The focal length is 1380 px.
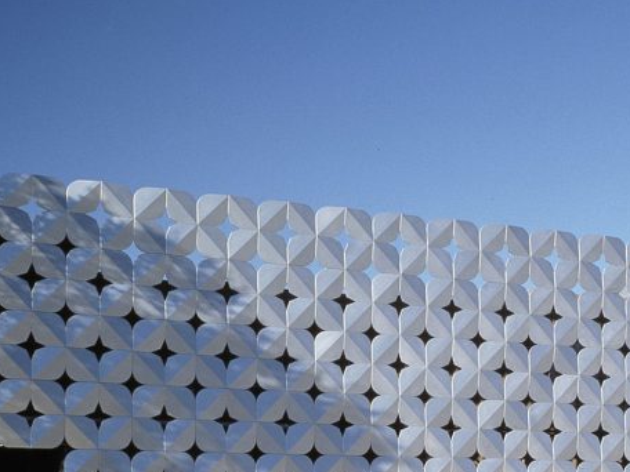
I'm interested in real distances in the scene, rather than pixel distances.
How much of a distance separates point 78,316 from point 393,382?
228 inches

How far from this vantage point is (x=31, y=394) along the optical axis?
22562 mm

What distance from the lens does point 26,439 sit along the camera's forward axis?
22.5 meters

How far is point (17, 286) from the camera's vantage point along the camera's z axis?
22.7 metres

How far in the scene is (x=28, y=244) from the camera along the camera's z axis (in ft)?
75.2

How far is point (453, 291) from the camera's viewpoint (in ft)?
84.5

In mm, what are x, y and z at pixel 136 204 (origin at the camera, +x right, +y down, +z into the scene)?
(-3005, -514, 23778)

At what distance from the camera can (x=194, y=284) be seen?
23.9 meters

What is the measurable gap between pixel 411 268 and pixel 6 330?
7.38 m

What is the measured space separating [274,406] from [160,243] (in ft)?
11.3

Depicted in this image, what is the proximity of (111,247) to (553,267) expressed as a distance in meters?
8.69

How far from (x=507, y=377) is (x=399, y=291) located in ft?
9.11

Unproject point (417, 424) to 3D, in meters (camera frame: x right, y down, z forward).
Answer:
(1.89, 3.47, 25.15)

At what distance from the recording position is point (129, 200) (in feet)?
78.0

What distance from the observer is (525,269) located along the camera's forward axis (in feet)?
86.8

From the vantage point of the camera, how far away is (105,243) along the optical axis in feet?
76.9

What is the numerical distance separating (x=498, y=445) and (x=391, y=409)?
91.8 inches

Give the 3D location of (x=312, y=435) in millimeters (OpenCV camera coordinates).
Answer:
(-32, 3531, 24339)
